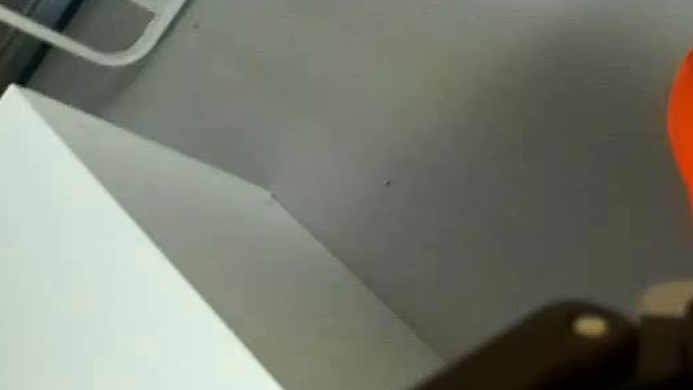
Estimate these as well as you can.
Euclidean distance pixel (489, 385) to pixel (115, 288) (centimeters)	63.2
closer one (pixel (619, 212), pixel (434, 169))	pixel (619, 212)
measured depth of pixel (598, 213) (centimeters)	79.7
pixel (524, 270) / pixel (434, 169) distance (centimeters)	14.2
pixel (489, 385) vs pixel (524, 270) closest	pixel (489, 385)
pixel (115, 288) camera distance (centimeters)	71.8
